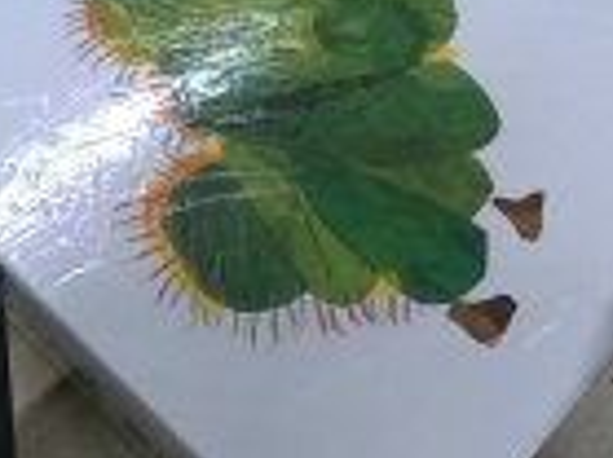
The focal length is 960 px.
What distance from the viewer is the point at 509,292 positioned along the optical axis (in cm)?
9.9

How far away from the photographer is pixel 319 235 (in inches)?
3.83

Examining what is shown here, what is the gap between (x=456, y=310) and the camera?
9.7 cm

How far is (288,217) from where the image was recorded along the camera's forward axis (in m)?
0.098

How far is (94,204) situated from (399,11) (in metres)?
0.044

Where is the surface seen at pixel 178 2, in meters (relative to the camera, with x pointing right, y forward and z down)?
(-0.014, 0.107, -0.025)

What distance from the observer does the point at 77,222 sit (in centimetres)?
9.3

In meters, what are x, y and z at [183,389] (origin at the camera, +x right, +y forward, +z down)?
(-0.012, 0.088, 0.015)

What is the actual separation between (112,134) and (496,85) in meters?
0.044

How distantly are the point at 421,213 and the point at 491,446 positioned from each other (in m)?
0.025

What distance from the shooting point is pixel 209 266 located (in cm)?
9.4

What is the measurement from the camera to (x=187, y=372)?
0.291 ft

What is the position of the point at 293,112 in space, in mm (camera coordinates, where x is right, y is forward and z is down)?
(-2, 103, -12)

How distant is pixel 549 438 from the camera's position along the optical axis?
0.304 feet

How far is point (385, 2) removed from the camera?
0.114m

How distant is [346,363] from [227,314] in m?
0.012
